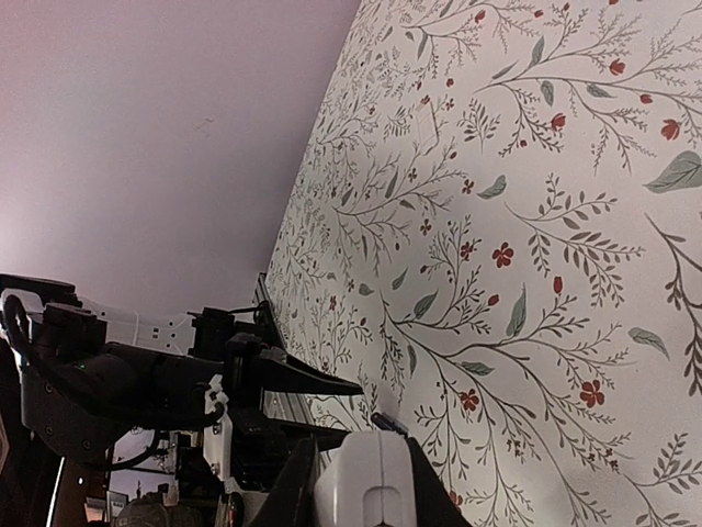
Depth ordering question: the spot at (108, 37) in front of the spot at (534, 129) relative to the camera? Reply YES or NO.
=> NO
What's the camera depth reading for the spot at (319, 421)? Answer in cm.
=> 41.5
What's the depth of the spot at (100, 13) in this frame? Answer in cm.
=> 50.2
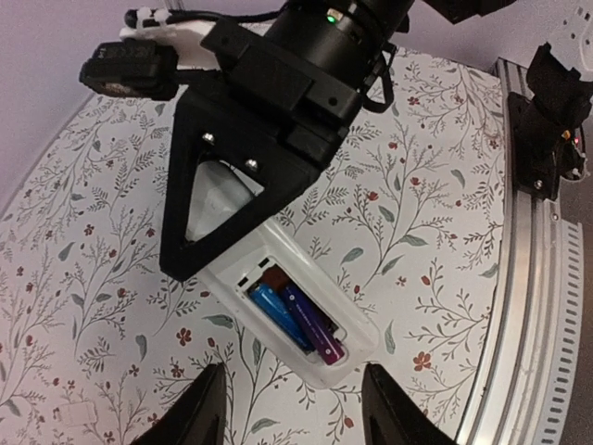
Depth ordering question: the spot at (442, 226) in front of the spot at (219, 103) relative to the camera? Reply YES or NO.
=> NO
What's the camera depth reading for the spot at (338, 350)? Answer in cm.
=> 14.4
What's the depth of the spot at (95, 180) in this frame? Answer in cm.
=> 39.3
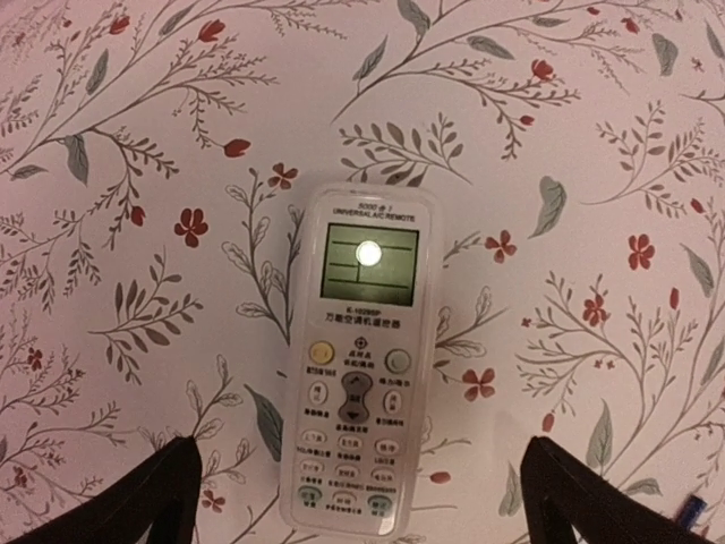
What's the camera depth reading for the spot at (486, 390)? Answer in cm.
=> 14.1
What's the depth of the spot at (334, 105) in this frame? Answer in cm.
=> 15.6
